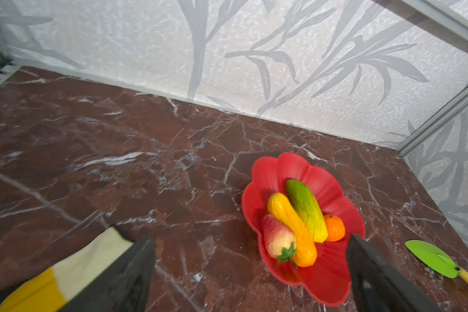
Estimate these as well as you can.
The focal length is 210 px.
Operator: If the camera swivels sideways, in which direction, left or right, does the small orange at (335,227) get centred before it is lost? Format: JSON
Robot: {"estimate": "right"}
Operator: Which image half, left or right, should the arm drop a lid in so it is on the other side from the part of the red scalloped fruit bowl at (325,279)? Format: JSON
Robot: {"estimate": "left"}
